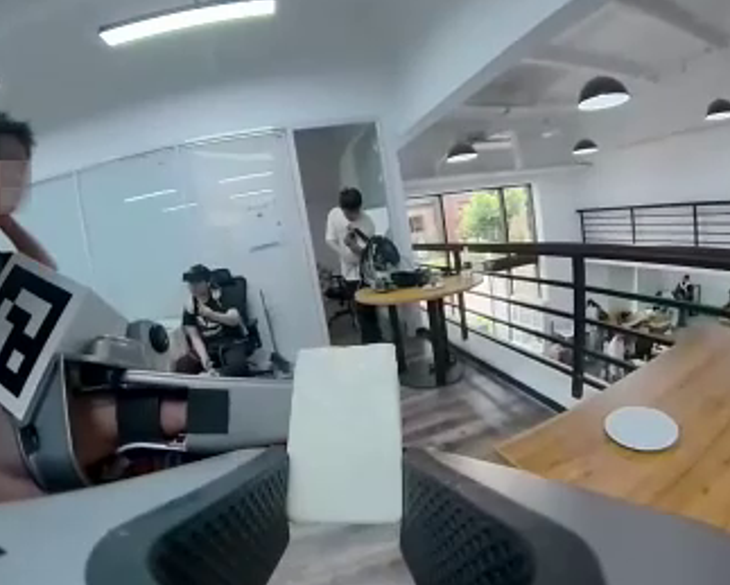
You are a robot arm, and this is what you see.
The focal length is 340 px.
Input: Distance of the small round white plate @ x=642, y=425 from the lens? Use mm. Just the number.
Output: 581
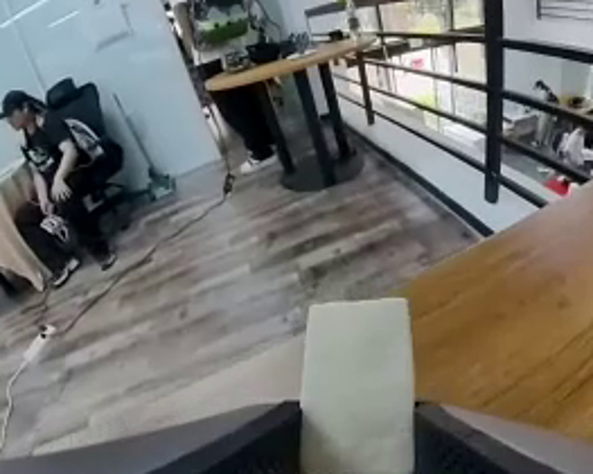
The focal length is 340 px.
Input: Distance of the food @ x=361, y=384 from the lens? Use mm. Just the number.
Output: 103
